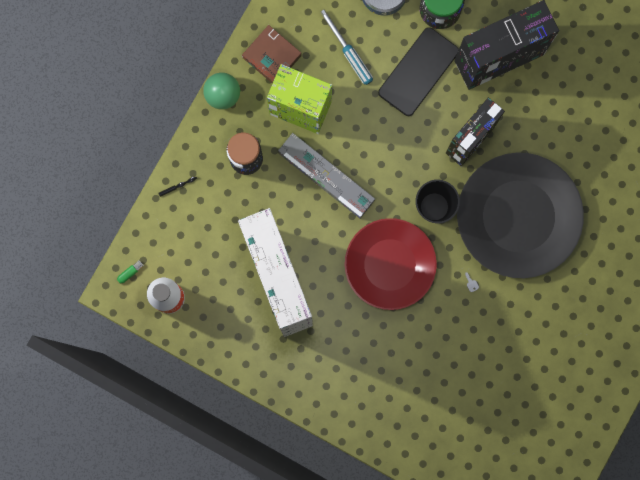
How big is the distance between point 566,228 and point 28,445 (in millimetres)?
1389

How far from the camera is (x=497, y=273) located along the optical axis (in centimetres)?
293.9

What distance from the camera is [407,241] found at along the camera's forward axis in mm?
2961

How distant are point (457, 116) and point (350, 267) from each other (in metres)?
0.340

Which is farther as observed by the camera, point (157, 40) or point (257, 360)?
point (157, 40)

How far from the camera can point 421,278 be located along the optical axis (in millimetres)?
2950

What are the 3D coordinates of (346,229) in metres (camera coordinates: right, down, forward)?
(0.048, -0.019, 2.971)

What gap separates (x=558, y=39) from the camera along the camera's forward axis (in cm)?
300.6

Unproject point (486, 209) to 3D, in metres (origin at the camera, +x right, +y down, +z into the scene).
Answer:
(0.301, -0.055, 2.970)

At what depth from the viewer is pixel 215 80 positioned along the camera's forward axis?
293.5cm

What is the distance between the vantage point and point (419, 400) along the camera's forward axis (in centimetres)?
293.9

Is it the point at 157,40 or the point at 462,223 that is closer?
the point at 462,223

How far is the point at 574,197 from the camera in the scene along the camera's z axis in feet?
9.700

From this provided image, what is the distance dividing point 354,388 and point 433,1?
704mm

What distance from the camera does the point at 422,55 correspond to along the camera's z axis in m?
2.995

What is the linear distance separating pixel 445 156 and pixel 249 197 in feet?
1.193
